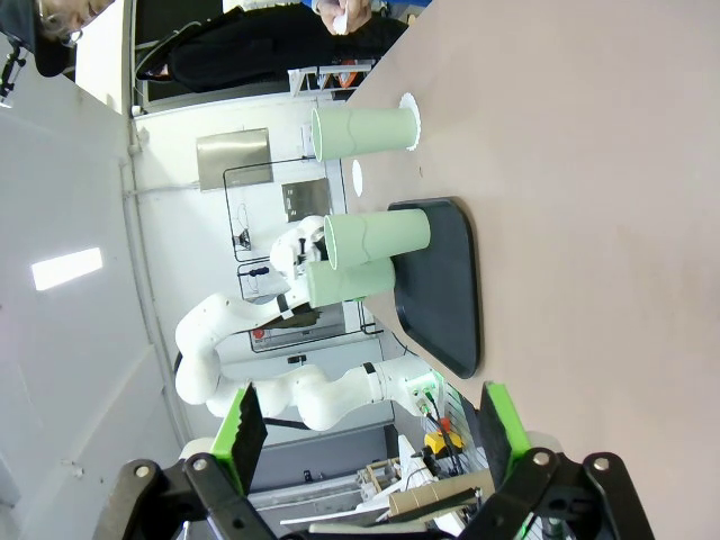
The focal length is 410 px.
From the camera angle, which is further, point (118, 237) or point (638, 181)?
point (118, 237)

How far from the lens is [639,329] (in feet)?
0.882

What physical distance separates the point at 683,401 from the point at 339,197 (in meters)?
4.298

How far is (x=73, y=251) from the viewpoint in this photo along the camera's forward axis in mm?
2467

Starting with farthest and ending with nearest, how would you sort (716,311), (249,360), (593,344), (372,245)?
1. (249,360)
2. (372,245)
3. (593,344)
4. (716,311)

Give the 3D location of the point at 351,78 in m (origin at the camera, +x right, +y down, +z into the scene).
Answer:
(-0.103, -1.755, 3.185)

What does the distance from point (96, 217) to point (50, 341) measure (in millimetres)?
1317

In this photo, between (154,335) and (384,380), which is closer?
(384,380)

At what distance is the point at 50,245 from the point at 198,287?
202.2 centimetres

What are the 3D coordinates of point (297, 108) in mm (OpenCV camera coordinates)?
(-719, -1909, 4134)

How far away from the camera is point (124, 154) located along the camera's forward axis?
11.738ft

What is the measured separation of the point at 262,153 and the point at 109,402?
9.414 ft

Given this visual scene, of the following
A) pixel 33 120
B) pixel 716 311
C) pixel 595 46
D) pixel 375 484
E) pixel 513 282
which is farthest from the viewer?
pixel 375 484

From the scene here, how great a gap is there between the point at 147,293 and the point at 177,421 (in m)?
1.498

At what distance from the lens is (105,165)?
10.209ft

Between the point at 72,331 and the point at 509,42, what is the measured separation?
9.876ft

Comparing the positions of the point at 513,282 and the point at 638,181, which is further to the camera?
the point at 513,282

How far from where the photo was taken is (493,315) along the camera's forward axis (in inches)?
19.63

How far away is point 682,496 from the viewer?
0.713 ft

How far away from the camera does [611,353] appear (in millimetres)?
303

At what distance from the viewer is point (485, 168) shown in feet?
1.491

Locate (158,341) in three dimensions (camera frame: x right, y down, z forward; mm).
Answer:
(-2199, 617, 3965)

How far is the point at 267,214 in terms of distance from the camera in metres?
4.207
